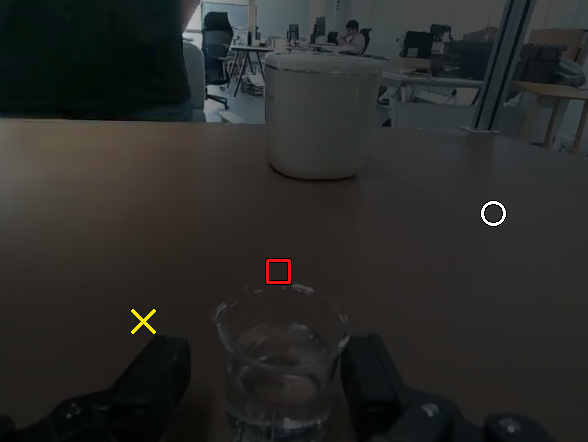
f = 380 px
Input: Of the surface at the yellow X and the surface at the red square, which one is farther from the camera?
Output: surface at the red square
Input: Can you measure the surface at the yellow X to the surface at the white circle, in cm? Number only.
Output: 36.1
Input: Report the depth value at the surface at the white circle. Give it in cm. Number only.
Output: 40.4
